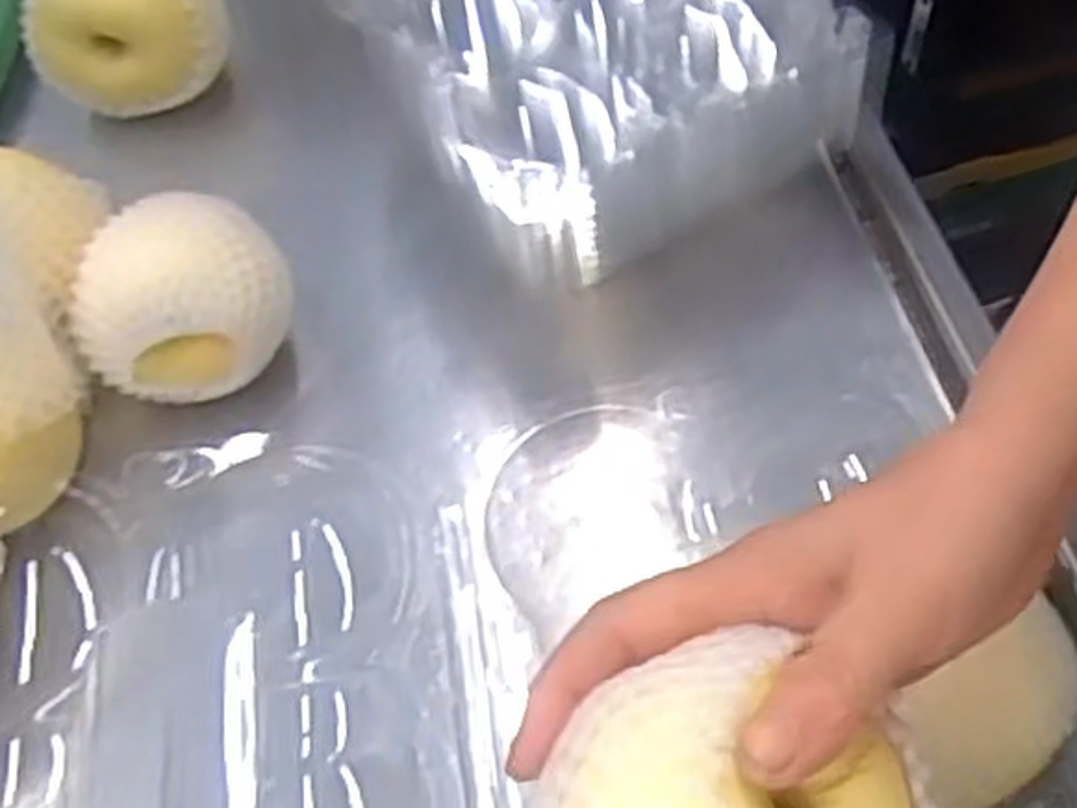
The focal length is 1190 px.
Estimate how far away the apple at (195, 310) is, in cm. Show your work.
Edge pixels: (70, 302), (294, 300)
Actual size ≈ 10.0 cm
Size in the image = √((294 − 70)² + (302 − 300)²) = 224 px
Distance = focal length × actual size / size in the image = 1190 × 10.0 / 224 = 53.1 cm
